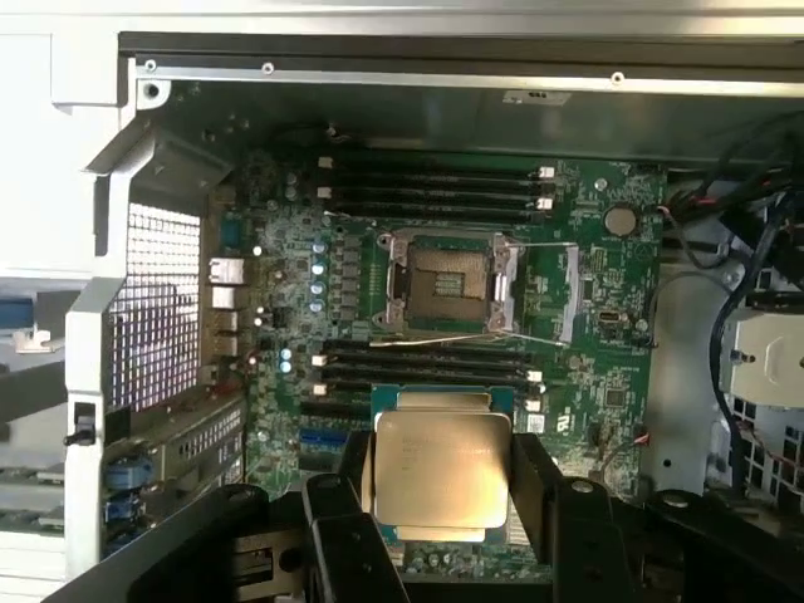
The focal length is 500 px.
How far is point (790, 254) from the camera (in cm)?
29.4
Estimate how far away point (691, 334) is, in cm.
35.3
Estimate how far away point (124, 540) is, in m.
0.25
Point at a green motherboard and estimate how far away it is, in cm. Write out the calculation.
Location: (506, 264)
Edges: (255, 322), (647, 322)
Apparent span = 647 - 255 = 392 px
Real span: about 27.5 cm
Distance = focal length * real span / apparent span = 500 * 27.5 / 392 = 35.1 cm
